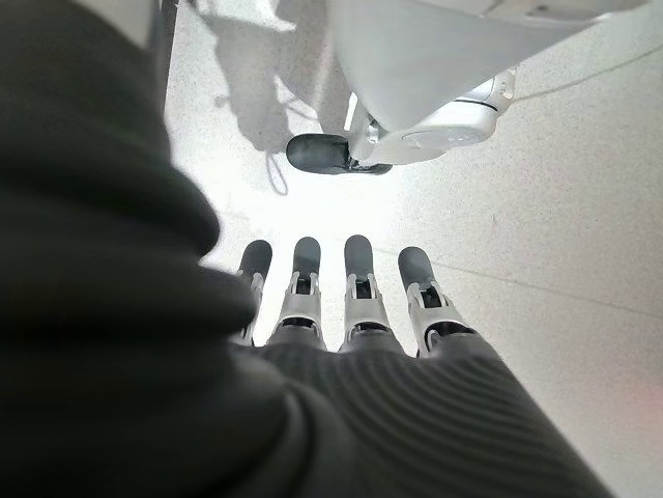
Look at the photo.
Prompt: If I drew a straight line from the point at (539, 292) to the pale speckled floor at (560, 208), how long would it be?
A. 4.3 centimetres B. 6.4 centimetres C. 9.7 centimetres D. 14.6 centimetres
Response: D

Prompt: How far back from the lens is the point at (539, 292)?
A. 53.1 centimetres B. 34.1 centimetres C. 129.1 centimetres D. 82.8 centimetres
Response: A

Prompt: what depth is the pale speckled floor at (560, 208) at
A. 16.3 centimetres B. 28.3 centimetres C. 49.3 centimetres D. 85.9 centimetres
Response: C

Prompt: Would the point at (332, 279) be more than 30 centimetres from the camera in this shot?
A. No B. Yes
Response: B

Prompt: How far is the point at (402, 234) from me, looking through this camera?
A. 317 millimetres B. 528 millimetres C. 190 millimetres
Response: B

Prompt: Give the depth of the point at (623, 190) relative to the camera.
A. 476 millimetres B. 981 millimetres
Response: A

